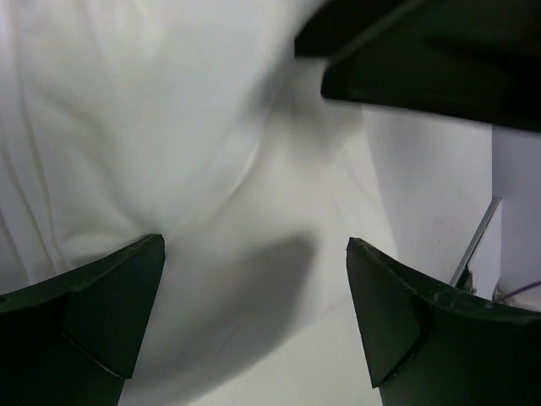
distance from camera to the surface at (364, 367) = 13.4 in
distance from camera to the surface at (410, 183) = 13.3 in
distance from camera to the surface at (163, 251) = 6.1 in
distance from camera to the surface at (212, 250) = 7.1 in
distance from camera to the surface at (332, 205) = 9.8 in
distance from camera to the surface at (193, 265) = 6.8 in
